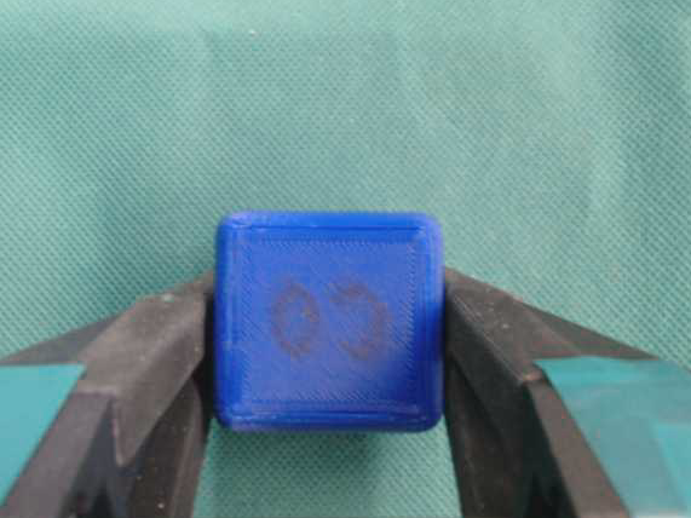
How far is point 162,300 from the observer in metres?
0.138

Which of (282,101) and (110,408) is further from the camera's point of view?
(282,101)

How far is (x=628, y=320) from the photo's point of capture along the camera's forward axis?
174 mm

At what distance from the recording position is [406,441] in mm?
169

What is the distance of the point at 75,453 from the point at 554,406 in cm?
5.7

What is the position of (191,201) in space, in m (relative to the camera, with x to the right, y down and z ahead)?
(-0.034, -0.013, 0.171)

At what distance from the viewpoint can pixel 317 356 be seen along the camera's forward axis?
13.2cm

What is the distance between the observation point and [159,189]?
6.73 inches

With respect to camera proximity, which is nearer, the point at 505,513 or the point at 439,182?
the point at 505,513

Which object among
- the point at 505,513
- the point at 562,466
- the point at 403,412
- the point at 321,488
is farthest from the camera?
the point at 321,488

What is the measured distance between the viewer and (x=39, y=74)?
0.563 feet

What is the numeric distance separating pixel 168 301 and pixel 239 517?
0.059 metres

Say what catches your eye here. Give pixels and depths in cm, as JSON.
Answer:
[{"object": "blue block", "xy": [329, 320], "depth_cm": 13.3}]

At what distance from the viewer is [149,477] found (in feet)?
0.393

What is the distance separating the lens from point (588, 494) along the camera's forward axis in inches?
3.07

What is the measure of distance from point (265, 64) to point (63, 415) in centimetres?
10.8

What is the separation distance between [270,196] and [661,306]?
0.298ft

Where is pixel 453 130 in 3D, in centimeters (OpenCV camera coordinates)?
(2.4, -2.9, 17.5)
